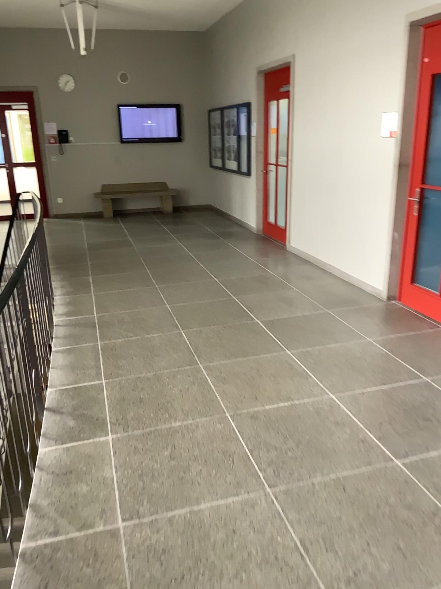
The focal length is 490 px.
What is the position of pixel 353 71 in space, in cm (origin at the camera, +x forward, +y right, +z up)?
(471, 129, 208)

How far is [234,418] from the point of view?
288 centimetres

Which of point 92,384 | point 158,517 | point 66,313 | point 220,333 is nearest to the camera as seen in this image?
point 158,517

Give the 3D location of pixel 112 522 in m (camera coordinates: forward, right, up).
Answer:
(2.13, -0.47, -1.02)

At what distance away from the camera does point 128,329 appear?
425cm

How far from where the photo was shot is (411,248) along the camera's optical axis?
4383 millimetres

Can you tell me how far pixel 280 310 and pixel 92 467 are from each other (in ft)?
8.15

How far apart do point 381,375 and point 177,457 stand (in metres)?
1.57

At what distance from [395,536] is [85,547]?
128cm

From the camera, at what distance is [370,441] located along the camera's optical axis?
263 cm

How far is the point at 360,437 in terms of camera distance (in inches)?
105

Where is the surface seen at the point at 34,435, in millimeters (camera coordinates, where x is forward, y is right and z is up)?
(2621, -992, -785)

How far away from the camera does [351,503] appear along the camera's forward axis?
7.23 ft

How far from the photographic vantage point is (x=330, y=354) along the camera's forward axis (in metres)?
3.66

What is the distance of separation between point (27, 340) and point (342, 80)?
3.97m

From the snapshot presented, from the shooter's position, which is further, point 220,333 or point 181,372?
point 220,333

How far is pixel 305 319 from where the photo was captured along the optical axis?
14.1ft

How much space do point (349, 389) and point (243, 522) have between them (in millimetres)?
1336

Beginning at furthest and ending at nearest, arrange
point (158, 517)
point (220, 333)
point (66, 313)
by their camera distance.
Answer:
point (66, 313)
point (220, 333)
point (158, 517)

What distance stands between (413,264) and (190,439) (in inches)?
108

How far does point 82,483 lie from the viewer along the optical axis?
2373 mm

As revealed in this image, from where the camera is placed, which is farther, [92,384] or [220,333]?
[220,333]
